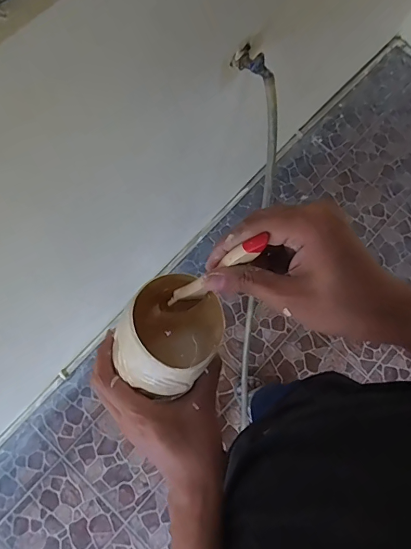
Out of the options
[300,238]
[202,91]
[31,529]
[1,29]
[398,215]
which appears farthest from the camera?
[398,215]

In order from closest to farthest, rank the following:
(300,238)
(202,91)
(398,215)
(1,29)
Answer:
(300,238), (1,29), (202,91), (398,215)

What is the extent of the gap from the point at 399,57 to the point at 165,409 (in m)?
1.892

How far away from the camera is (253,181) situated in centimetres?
127.3

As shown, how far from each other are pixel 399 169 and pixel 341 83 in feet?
1.409

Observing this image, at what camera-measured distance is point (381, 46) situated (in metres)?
1.670

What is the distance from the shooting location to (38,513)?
1.331 m

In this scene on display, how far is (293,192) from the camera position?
158.2cm

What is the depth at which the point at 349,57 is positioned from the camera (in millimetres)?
1649

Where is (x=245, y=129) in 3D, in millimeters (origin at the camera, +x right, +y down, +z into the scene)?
(98, -352, 996)

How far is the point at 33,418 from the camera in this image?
1.393m

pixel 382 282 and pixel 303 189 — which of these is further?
pixel 303 189

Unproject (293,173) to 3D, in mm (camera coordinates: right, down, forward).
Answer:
(344, -393, 1600)

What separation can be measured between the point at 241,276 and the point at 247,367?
115.5 cm

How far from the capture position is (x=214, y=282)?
29.3cm

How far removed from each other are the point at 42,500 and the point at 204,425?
1260 mm

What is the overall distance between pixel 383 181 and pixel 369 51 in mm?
540

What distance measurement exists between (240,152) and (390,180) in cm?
82.0

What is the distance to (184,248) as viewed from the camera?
1461 millimetres

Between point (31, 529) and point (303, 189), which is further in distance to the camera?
point (303, 189)

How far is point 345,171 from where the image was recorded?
160.8cm

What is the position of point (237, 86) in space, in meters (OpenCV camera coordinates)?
(0.066, -0.384, 0.839)
